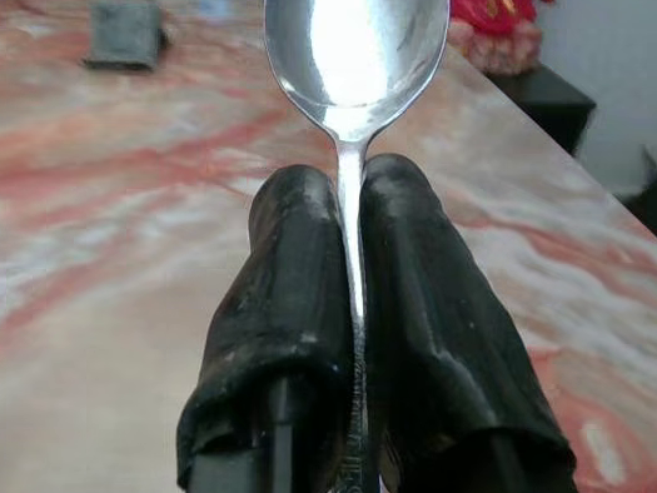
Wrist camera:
<question>What's the depth to the silver spoon at pixel (356, 36)?</question>
<answer>4.3 inches</answer>
<question>Ranking point (53, 439) and point (61, 45) by distance from the camera, which comes out farther?</question>
<answer>point (61, 45)</answer>
<question>What depth does the camera see point (453, 167) at?</question>
<answer>14.0 inches</answer>
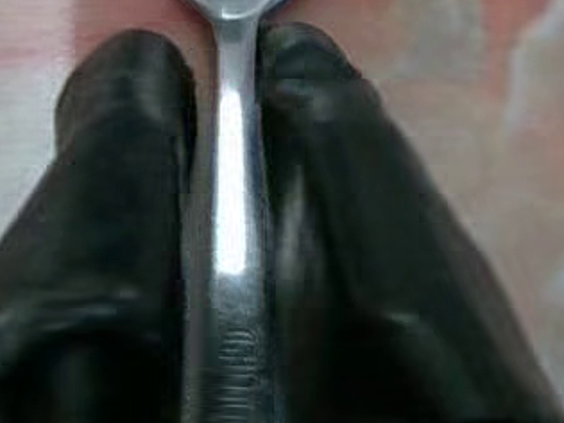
<question>What's the depth to point (2, 250)?</question>
<answer>2.9 inches</answer>
<question>Ranking point (208, 330) and point (462, 92) by distance from the camera, which comes out farther?</question>
<answer>point (462, 92)</answer>
<question>What depth does the camera see point (382, 79) at?</question>
<answer>4.5 inches</answer>
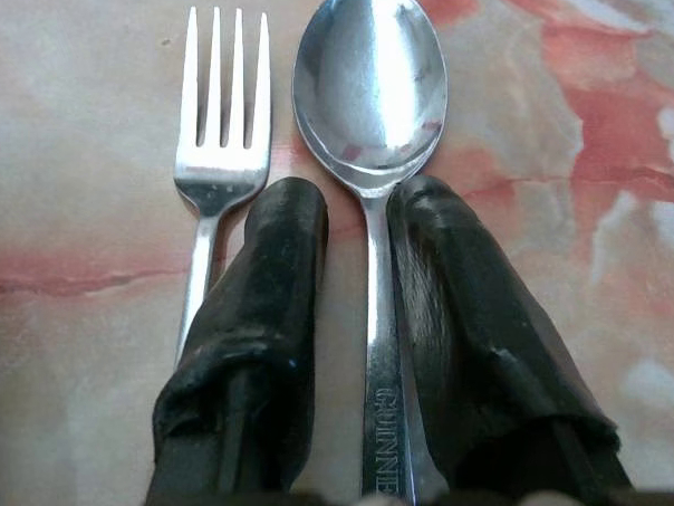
<question>What's the depth to point (587, 323)?</question>
<answer>4.3 inches</answer>
<question>What depth does the camera see point (206, 271) at?</question>
<answer>3.9 inches</answer>
